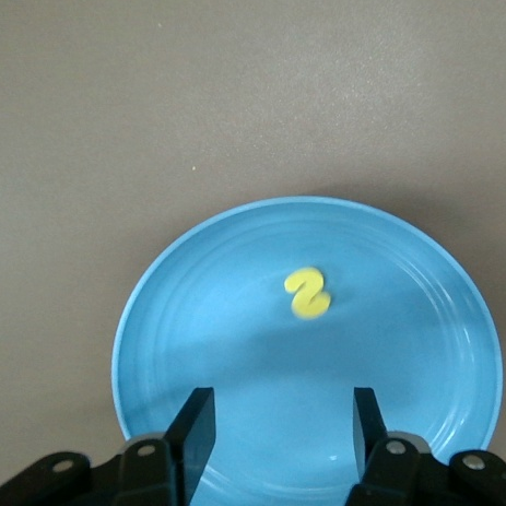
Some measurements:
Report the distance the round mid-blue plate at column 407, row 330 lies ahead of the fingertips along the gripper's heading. Approximately 60 millimetres.
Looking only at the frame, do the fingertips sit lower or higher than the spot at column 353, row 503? Higher.
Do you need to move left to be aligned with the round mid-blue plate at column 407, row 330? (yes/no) No.
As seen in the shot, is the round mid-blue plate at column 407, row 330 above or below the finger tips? Above.
